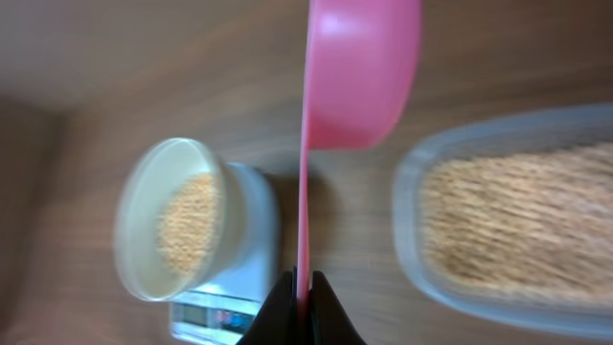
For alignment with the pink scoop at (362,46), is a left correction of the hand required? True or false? False.
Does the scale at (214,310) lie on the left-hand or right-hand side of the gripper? Left.
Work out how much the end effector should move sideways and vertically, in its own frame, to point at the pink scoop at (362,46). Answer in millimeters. 17 millimeters to the right, 67 millimeters up.
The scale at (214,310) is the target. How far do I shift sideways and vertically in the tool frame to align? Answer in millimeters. 106 millimeters to the left, 227 millimeters down.
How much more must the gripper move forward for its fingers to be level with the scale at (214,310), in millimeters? 190 millimeters.
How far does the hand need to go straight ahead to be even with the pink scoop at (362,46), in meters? 0.026 meters.
